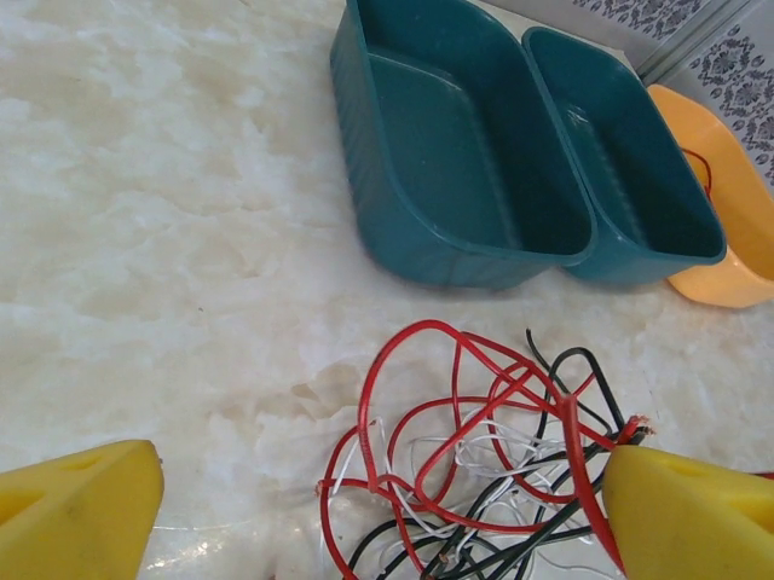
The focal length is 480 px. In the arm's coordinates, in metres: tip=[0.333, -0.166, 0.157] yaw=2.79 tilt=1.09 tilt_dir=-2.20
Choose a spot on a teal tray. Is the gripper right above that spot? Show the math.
Teal tray: at (468, 196)
Spot straight below the gripper: (224, 530)
Offset right in the image: about 0.141 m
Offset up in the image: about 0.241 m
Image right, in the arm's axes = (cos(yaw), sin(yaw)) = (cos(2.79), sin(2.79)) = (-0.939, 0.344)
Image up, in the arm's axes = (-sin(yaw), cos(yaw)) = (-0.344, -0.939)
Move = offset right * image right + offset up * image up = 0.141 * (-0.939, 0.344) + 0.241 * (-0.344, -0.939) = (-0.215, -0.178) m
New position = tip + move = (0.333, -0.166) + (-0.215, -0.178) = (0.118, -0.344) m
Distance to move = sqrt((-0.215)^2 + (-0.178)^2) = 0.279 m
Lined up (within 0.02 m)? 0.279 >= 0.02, so no
